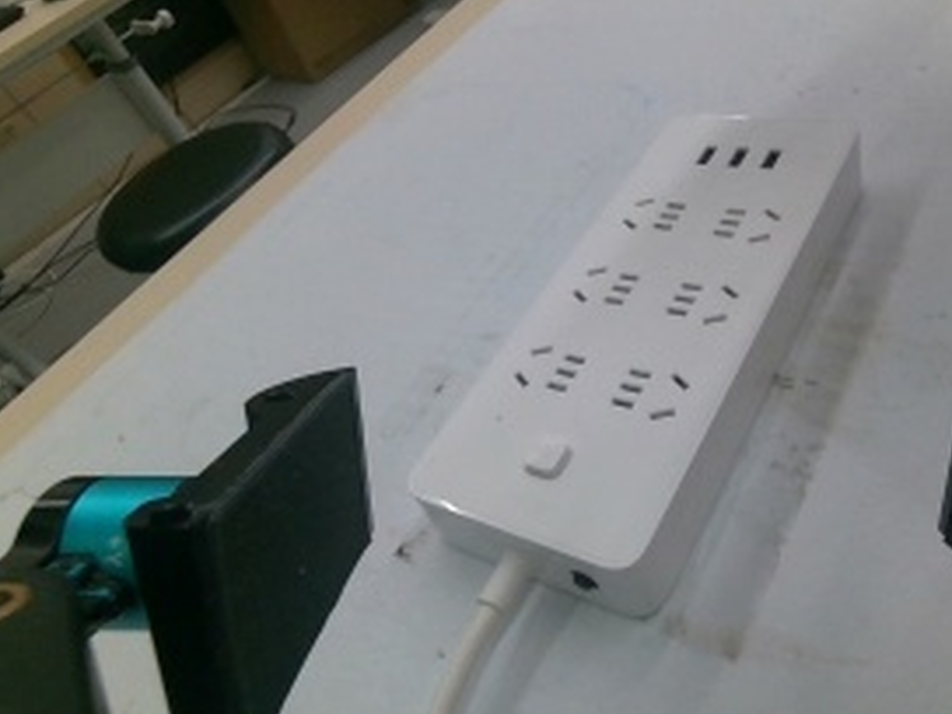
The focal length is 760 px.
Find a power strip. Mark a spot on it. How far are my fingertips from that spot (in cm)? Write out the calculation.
Where the fingertips would meet: pixel (653, 453), depth ≈ 11.4 cm
Power strip: pixel (575, 463), depth ≈ 23.1 cm
Ahead = object depth - fingertip depth = 23.1 - 11.4 = 11.7 cm
Right of the fingertips ≈ -1.4 cm
Down from the fingertips ≈ 1.1 cm
Straight-line distance = sqrt(ahead^2 + right^2 + down^2) = sqrt(11.7^2 + (-1.4)^2 + 1.1^2) = 11.8 cm
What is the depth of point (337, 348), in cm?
35.2
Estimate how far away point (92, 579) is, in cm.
7.4
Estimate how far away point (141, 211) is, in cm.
109.3
